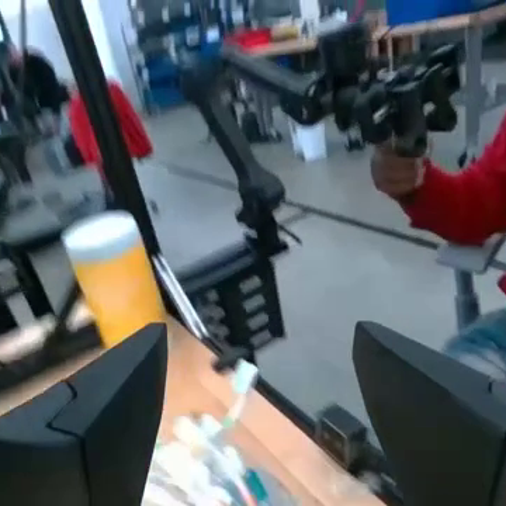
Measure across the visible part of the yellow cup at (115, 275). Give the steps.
Actual size ≈ 10.1 cm
Endpoints: (82, 289), (149, 263)
Apparent size = √((149 − 82)² + (289 − 263)²) = 72 px
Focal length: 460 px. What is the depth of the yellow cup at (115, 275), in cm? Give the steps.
Depth = focal length × actual size / apparent size = 460 × 10.1 / 72 = 64.5 cm
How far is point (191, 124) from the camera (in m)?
6.020
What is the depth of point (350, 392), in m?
1.659
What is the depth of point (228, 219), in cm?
331.1
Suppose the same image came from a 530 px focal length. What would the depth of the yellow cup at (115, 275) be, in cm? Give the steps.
Depth = focal length × actual size / apparent size = 530 × 10.1 / 72 = 74.3 cm
